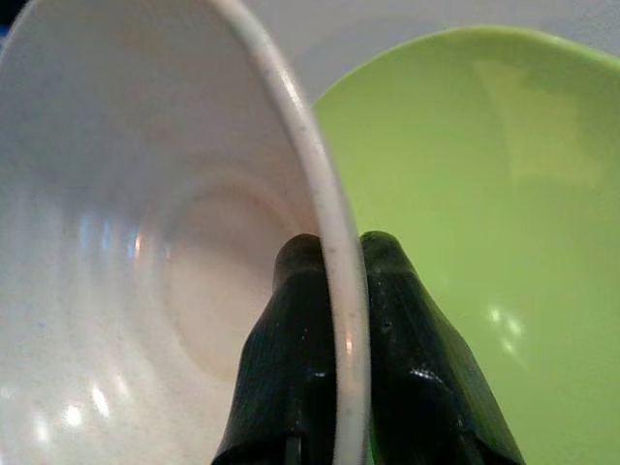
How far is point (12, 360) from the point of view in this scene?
14.3 centimetres

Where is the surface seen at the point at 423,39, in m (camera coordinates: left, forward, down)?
(-0.043, 0.150, -0.073)

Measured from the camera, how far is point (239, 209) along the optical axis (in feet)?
0.426

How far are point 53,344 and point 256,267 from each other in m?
0.088

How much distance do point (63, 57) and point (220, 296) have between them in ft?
0.289

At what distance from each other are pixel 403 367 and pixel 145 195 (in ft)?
0.397

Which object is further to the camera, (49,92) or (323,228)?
(49,92)

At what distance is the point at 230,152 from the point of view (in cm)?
12.1

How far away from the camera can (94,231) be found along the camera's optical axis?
149 mm

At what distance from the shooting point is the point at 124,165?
142mm

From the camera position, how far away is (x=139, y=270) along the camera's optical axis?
150 millimetres

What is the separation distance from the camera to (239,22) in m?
0.063

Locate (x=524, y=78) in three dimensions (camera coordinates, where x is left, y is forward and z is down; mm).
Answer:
(-73, 134, -51)

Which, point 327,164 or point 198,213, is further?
point 198,213

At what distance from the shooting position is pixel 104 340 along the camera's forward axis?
147 millimetres

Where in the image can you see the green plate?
(464, 194)

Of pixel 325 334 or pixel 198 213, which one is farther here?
pixel 198 213
